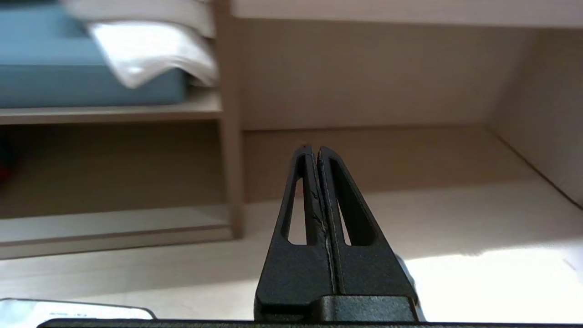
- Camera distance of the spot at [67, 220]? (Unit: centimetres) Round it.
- ~77 cm
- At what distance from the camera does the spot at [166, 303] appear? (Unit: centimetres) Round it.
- ~71 cm
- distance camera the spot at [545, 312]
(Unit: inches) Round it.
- ~30 in
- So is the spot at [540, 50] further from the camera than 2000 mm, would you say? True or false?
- False
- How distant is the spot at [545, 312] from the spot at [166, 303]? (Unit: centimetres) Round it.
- ~96 cm
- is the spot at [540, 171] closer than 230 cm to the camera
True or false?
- True
